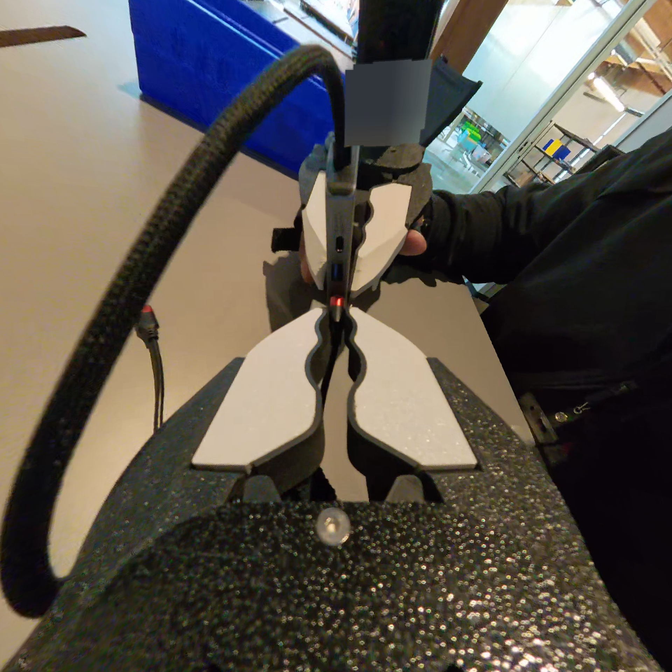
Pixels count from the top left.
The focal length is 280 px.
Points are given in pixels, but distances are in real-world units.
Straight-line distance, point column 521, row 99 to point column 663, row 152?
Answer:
Close to 416.0 cm.
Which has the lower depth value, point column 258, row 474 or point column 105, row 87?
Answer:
Point column 258, row 474 is the nearer one.
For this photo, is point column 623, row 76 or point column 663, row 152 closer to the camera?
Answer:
Point column 663, row 152, it seems.
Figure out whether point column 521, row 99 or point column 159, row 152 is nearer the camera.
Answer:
The closer one is point column 159, row 152.
